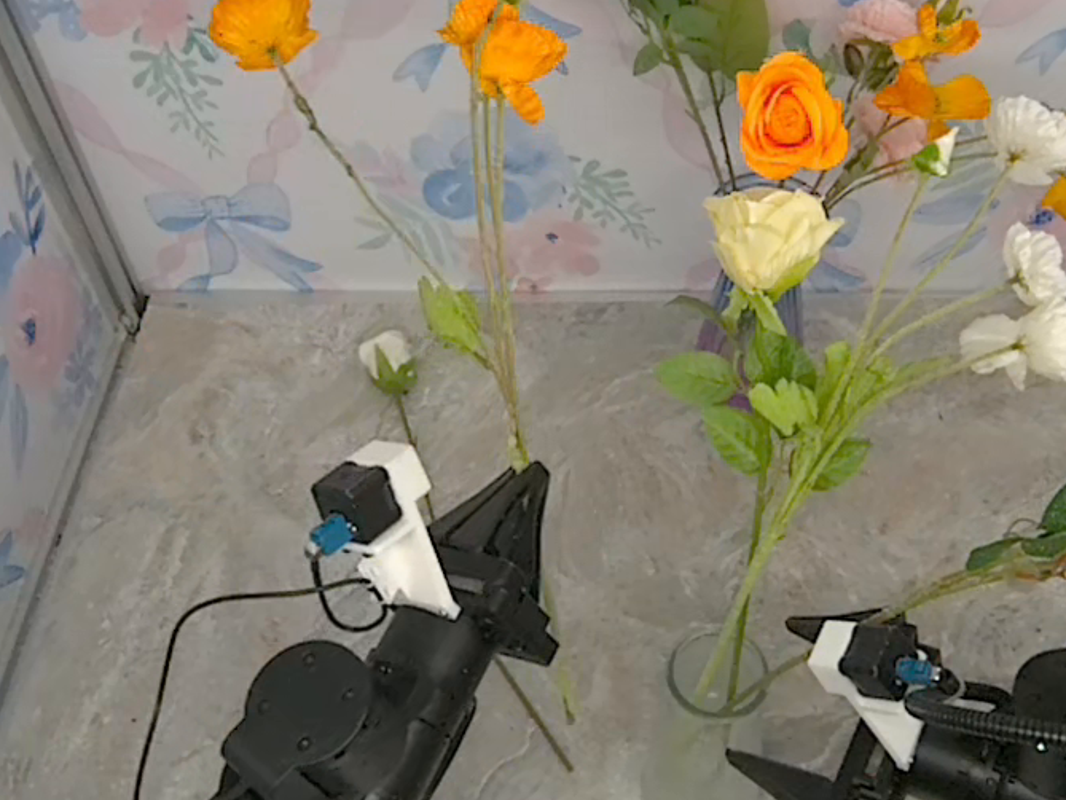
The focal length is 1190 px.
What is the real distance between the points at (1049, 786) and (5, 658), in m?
0.86
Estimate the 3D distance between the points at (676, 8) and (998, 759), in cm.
56.6
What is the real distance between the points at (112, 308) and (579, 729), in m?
0.68
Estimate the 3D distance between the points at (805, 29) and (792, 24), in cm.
1.6
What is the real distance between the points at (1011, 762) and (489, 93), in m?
0.45
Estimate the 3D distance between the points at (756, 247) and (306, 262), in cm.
72.4
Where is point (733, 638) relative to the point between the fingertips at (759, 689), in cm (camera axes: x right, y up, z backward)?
-1.4, 2.9, -1.8
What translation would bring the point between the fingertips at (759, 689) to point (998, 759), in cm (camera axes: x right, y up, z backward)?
12.5, -2.2, 7.8
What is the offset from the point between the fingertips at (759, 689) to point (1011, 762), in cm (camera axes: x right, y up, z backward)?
12.2, -1.5, 11.0
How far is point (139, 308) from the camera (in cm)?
124.0
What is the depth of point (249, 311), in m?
1.22
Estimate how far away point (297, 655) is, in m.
0.53
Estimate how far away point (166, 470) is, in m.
1.10
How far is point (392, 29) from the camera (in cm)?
103.9
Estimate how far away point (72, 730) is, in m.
0.94
